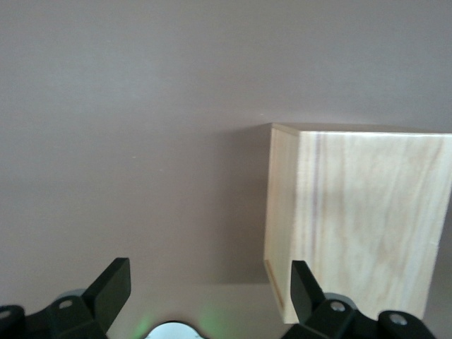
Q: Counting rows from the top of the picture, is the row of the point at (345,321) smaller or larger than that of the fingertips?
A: larger
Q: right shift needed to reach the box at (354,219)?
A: yes
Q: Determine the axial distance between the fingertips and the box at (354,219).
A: 28.0 centimetres
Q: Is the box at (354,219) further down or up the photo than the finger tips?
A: up
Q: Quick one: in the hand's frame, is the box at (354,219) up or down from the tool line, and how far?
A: 3.9 centimetres down
